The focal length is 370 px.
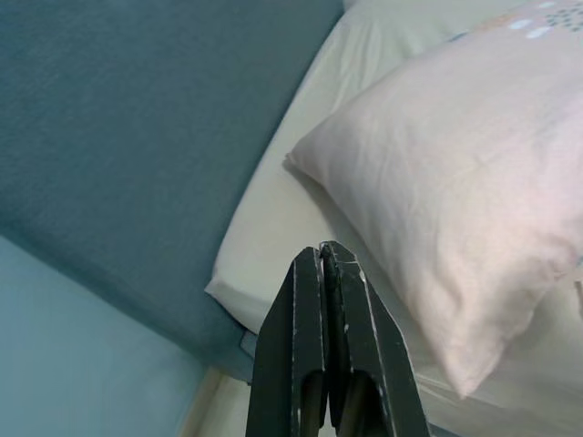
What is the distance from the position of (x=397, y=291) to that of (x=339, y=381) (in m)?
0.288

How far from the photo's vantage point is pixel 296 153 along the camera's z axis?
54.7cm

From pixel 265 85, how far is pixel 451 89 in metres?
0.316

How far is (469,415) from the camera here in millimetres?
397

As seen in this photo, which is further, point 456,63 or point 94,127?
point 456,63

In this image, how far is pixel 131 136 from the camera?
0.398m

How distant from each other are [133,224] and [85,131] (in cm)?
11.5

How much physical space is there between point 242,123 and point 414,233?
34.4 cm

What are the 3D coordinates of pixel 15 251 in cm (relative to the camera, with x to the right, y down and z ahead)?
(-30.1, 3.5, 40.4)

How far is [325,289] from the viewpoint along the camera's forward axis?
8.6 cm

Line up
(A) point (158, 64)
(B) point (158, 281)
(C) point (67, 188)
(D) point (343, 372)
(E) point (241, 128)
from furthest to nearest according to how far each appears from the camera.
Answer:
(E) point (241, 128)
(B) point (158, 281)
(A) point (158, 64)
(C) point (67, 188)
(D) point (343, 372)

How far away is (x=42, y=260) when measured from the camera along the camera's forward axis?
416 mm

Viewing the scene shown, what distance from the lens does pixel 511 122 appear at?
1.148ft

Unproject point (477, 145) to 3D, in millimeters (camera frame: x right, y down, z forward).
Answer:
(173, -69, 349)

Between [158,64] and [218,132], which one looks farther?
[218,132]

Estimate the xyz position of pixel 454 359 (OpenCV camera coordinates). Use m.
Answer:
(0.128, 0.112, 0.297)

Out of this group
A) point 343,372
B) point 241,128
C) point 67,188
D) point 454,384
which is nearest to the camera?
point 343,372

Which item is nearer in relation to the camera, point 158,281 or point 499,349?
point 499,349

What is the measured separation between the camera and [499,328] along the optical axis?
0.304 metres

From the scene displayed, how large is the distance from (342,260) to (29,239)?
38.6 cm

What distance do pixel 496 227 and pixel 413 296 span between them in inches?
3.56

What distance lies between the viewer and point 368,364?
66 mm

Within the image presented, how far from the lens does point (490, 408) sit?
37.6 centimetres
